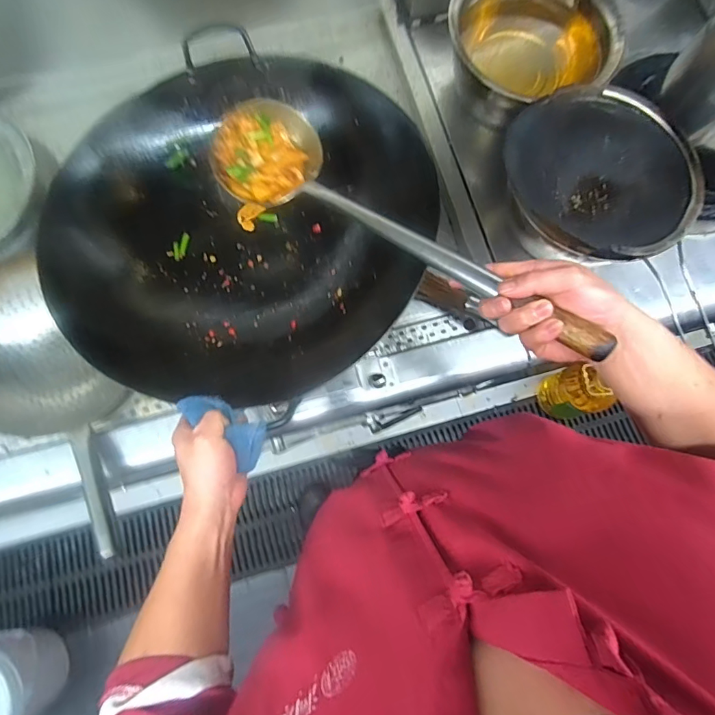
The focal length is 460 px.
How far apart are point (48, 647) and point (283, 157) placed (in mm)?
1474

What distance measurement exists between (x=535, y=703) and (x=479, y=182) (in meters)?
0.916

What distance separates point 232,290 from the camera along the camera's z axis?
2.429 ft

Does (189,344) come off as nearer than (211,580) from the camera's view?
No

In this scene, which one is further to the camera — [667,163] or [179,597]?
[667,163]

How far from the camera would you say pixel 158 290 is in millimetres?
706

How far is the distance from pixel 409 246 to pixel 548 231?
1.047 feet

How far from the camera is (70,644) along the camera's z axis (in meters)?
1.326

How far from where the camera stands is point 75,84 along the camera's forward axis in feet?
3.181

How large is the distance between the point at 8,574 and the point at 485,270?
1.530m

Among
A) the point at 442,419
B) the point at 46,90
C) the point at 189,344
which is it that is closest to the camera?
the point at 189,344

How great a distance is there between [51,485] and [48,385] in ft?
0.567

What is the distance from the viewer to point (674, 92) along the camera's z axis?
2.589 feet

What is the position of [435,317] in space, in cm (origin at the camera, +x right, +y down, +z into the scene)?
(14.5, -7.5, 85.2)

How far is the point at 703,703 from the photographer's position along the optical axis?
164 millimetres

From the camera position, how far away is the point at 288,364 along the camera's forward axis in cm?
64.2

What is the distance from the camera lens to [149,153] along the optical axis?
724 millimetres

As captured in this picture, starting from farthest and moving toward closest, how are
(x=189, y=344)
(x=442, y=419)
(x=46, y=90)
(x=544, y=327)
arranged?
(x=442, y=419) → (x=46, y=90) → (x=189, y=344) → (x=544, y=327)

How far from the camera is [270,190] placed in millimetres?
572

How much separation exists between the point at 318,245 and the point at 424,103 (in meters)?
0.401

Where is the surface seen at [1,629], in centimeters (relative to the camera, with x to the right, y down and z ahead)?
(-97.8, 74.7, 125.4)

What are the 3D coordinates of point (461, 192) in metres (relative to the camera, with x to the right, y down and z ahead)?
(0.195, -0.311, 0.858)

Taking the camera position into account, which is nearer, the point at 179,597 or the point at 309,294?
the point at 179,597
